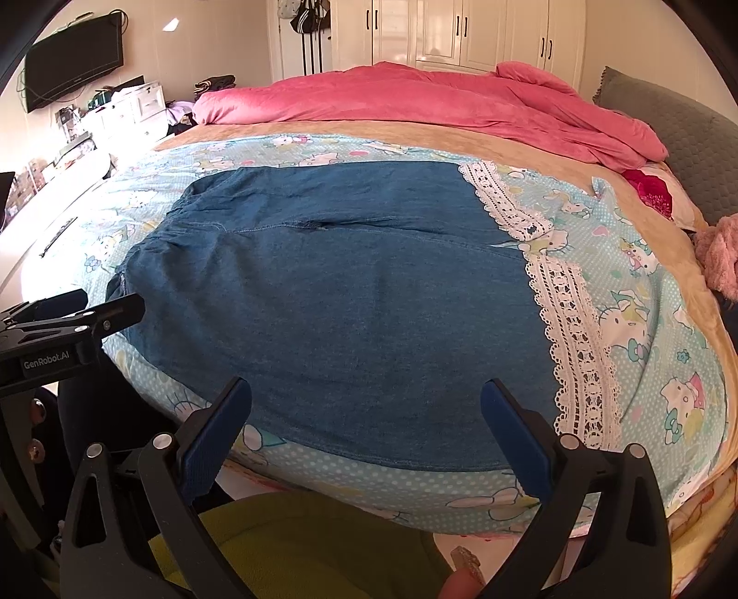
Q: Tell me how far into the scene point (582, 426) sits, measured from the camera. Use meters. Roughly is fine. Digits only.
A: 0.14
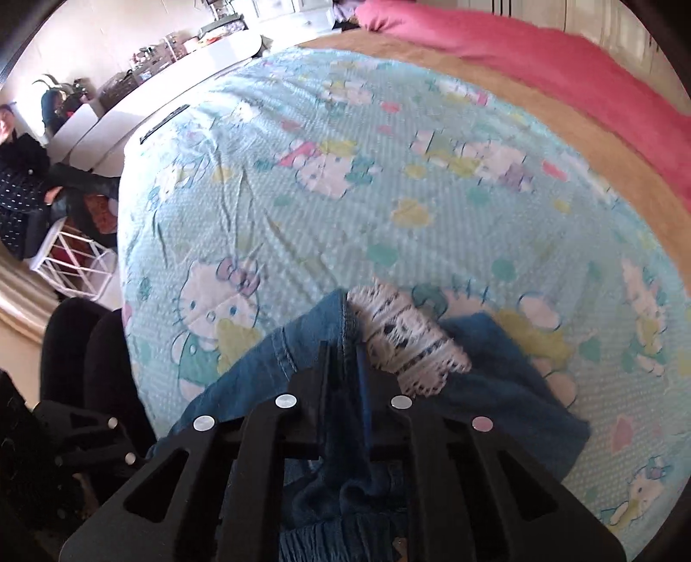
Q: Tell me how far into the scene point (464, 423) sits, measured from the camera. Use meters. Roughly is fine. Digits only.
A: 0.06
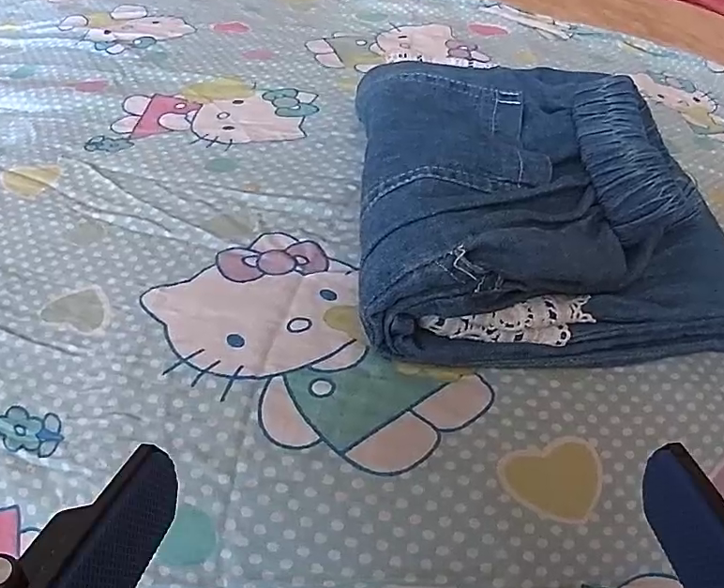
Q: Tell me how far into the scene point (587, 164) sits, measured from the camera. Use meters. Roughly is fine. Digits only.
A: 0.23
